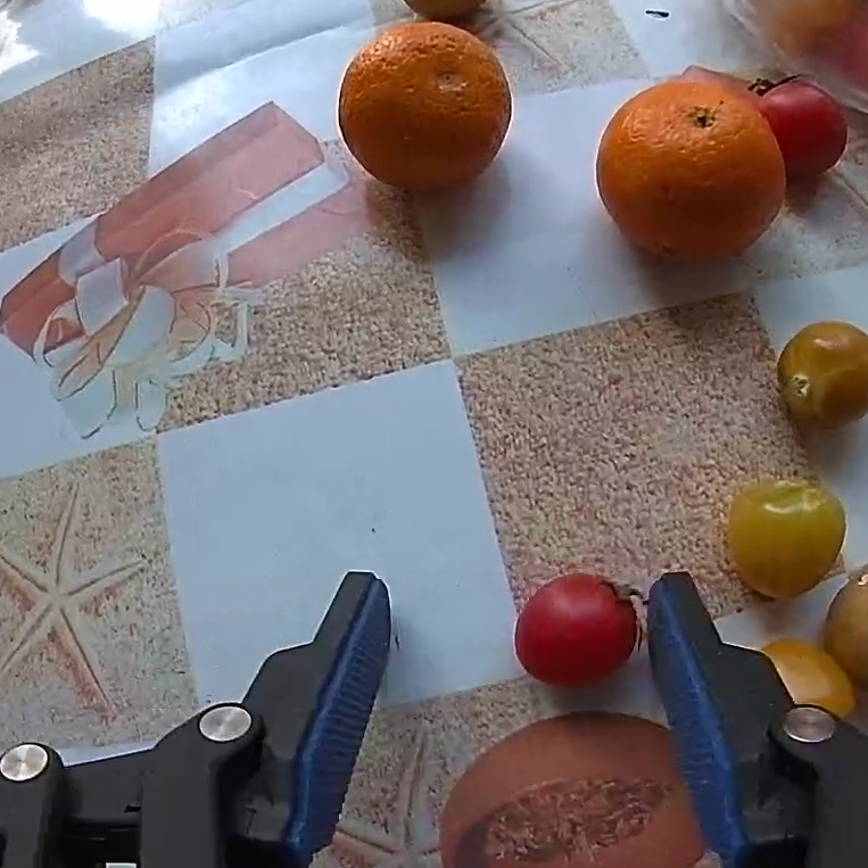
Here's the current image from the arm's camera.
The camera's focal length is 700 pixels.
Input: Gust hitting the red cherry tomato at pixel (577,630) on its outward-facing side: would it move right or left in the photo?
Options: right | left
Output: left
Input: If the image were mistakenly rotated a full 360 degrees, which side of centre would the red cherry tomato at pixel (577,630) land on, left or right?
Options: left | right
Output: right
